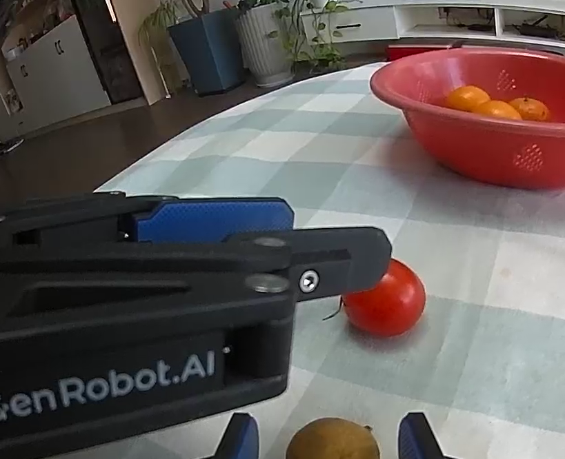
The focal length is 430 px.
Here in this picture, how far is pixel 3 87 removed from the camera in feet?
13.22

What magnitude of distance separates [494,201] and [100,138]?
2.97m

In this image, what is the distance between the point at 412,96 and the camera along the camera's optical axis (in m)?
0.30

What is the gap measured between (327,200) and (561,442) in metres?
0.19

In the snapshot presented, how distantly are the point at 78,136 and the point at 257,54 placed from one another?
168.8cm

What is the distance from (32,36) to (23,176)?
178.4 cm

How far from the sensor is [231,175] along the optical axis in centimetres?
31.7

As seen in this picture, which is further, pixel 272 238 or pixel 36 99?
pixel 36 99

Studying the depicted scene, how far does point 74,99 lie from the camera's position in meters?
3.50

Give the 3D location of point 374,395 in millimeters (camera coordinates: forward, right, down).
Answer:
(141, 33, 59)

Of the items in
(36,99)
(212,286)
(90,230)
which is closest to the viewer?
(212,286)

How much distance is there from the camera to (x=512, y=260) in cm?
17.9

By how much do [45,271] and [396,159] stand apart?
0.25m

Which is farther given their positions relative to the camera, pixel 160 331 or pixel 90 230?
pixel 90 230

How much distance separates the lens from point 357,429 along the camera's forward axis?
0.368 feet

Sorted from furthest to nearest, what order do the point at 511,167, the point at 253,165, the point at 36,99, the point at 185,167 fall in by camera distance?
the point at 36,99 → the point at 185,167 → the point at 253,165 → the point at 511,167

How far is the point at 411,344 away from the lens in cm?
15.6

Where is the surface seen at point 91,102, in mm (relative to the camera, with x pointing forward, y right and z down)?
(3407, -1698, -1200)

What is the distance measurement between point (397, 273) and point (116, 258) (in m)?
0.11

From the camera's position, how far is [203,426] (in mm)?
148

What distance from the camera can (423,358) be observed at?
0.487 ft

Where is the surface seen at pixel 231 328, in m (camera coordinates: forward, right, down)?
(0.063, -0.008, 0.015)

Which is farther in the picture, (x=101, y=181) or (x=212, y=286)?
(x=101, y=181)
